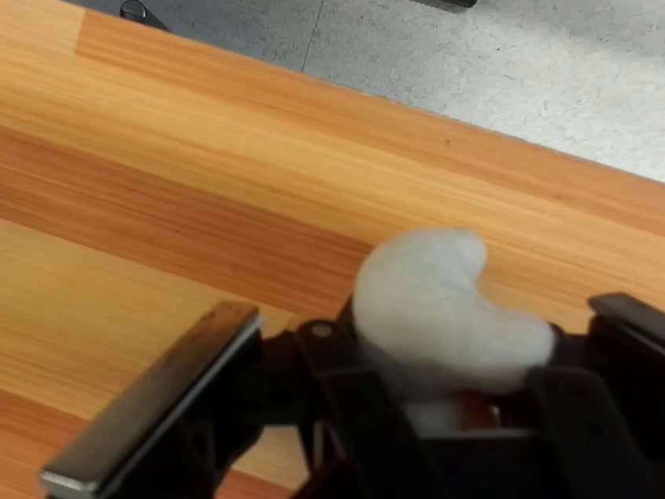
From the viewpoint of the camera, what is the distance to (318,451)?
0.117 m

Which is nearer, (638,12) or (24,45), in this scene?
(24,45)

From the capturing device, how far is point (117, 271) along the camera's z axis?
21.2 centimetres

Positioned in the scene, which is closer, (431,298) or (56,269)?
(431,298)

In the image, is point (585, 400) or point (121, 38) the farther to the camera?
point (121, 38)

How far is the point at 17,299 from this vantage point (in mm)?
214

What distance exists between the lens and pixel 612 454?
8.2 centimetres

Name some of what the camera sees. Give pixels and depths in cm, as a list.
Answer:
- white doll (441,316): 12.1 cm
- floor (615,63): 75.5 cm

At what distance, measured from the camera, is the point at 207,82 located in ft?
0.672

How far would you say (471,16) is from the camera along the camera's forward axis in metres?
0.745

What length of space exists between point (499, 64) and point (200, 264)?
0.652 meters

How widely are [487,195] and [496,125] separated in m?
0.601

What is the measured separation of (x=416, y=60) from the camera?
757 millimetres

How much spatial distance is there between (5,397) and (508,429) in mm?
201

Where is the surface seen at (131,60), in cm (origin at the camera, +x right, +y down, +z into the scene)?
(-7.3, -6.8, 20.3)

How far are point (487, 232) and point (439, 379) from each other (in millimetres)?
112

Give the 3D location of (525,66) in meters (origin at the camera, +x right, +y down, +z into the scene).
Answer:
(0.247, -0.235, 0.757)

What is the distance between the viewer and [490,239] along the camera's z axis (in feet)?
0.710
